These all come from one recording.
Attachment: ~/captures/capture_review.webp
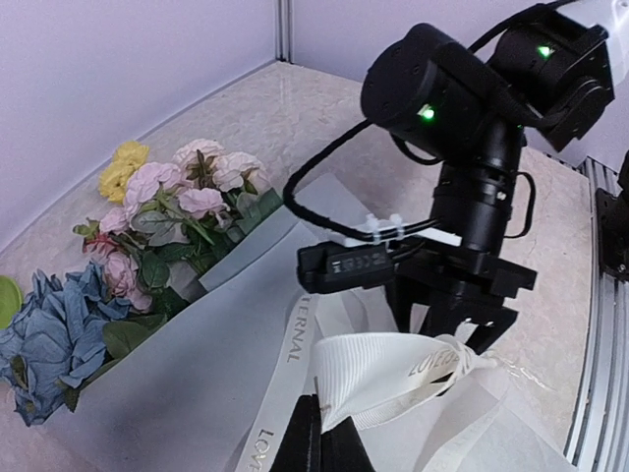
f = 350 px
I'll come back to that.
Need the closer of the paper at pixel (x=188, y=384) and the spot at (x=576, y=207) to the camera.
The paper at pixel (x=188, y=384)

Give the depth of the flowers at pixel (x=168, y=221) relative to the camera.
About 32.3 cm

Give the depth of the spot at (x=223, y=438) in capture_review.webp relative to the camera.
About 21.9 cm

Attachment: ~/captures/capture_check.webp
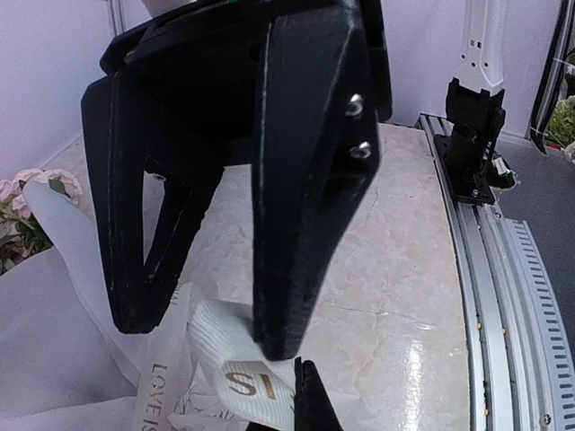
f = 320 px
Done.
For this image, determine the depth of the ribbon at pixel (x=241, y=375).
About 7.4 cm

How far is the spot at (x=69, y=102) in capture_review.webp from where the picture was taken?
About 40.0 cm

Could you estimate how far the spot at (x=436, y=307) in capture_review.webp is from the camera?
About 19.7 cm

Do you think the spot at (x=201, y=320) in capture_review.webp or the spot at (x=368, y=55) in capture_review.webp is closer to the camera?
The spot at (x=201, y=320) in capture_review.webp

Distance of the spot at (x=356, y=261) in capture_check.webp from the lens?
About 32.5 cm

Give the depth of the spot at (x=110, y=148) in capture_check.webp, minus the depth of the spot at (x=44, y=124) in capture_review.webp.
-30.2 cm

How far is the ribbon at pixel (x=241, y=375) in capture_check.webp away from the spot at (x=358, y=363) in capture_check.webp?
About 19.6 cm

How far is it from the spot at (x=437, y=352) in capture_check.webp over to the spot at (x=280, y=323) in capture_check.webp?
About 23.7 cm

